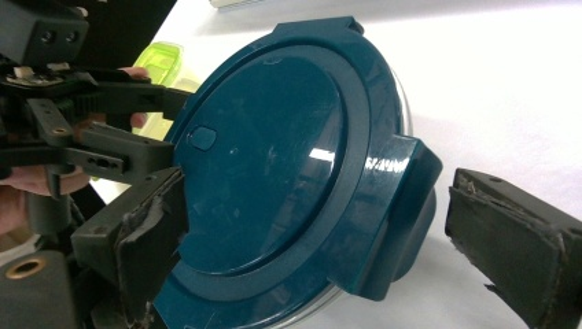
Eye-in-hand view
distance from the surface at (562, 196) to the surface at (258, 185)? Approximately 4.8 inches.
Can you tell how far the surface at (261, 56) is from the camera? Approximately 6.2 inches.
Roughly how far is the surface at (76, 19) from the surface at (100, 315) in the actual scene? Approximately 7.2 inches.
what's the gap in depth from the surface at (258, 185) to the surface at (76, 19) Approximately 2.2 inches.
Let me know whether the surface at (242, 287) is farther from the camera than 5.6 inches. No.
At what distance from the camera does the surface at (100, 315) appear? Approximately 2.4 inches.
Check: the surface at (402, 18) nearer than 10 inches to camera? Yes.
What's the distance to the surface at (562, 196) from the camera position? Approximately 4.7 inches.
